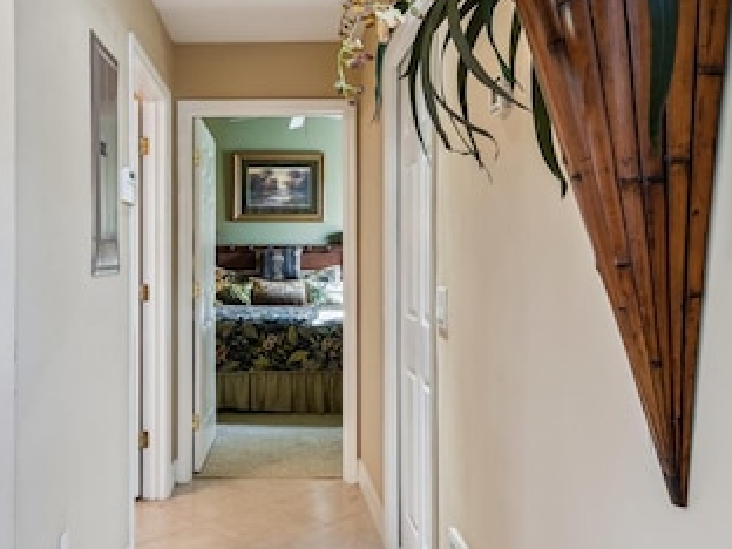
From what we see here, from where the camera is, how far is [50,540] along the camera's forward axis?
5.35 ft

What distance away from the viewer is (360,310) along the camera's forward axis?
363cm

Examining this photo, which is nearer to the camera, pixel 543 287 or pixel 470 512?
pixel 543 287

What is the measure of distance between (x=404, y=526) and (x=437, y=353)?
45.0 inches

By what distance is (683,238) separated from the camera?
0.75m

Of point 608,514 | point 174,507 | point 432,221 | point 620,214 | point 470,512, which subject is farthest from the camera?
point 174,507

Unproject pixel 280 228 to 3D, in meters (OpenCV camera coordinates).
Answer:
(-0.92, -0.48, 7.27)

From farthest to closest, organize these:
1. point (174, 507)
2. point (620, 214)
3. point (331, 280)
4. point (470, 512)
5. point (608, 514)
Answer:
1. point (331, 280)
2. point (174, 507)
3. point (470, 512)
4. point (608, 514)
5. point (620, 214)

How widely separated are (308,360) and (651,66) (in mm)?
4691

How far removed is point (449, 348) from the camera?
187 cm

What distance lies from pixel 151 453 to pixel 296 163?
431 cm

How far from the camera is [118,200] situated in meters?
2.33

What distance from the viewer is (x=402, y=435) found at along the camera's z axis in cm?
291

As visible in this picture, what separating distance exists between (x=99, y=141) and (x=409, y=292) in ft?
4.13

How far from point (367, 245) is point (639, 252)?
2.73 metres

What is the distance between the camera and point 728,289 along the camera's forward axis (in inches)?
28.8

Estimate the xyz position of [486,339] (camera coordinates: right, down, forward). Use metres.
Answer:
(0.24, 0.13, 1.54)

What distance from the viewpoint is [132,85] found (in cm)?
256

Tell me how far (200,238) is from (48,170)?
2.22m

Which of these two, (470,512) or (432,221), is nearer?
(470,512)

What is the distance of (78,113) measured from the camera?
1.83 metres

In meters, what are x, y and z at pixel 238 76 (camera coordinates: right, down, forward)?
(-0.68, -1.05, 3.61)
